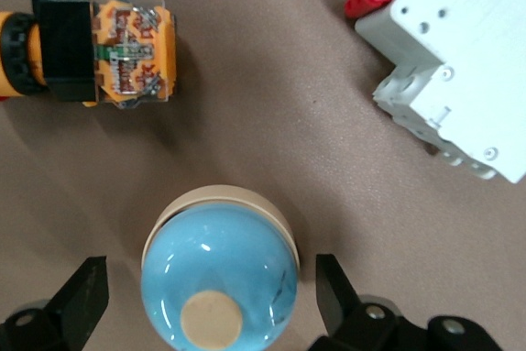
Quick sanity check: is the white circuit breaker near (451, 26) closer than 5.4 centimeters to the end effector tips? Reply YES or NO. NO
